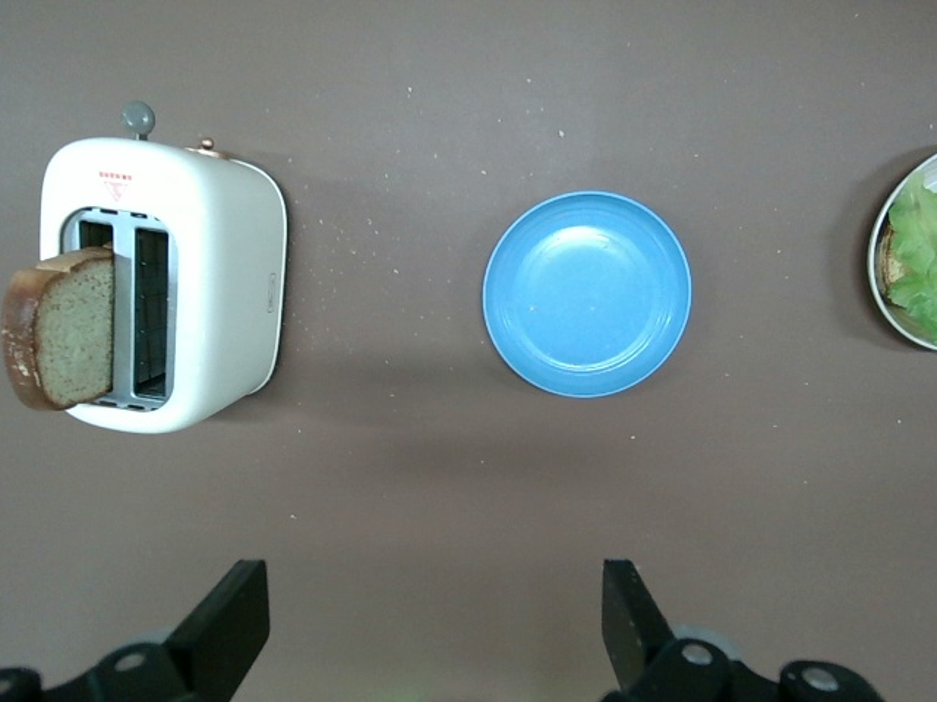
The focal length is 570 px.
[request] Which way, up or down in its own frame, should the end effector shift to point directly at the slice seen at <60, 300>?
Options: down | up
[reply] up
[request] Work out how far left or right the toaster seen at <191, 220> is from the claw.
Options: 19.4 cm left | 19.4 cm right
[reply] 19.4 cm left
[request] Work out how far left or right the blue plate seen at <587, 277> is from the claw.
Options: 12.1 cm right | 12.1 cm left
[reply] 12.1 cm right
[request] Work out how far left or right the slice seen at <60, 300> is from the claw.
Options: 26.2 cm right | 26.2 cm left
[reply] 26.2 cm left
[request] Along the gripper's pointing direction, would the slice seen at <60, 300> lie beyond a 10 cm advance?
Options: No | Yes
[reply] Yes
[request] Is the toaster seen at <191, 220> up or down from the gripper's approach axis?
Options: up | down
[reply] up
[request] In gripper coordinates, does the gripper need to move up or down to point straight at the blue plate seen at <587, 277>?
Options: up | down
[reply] up
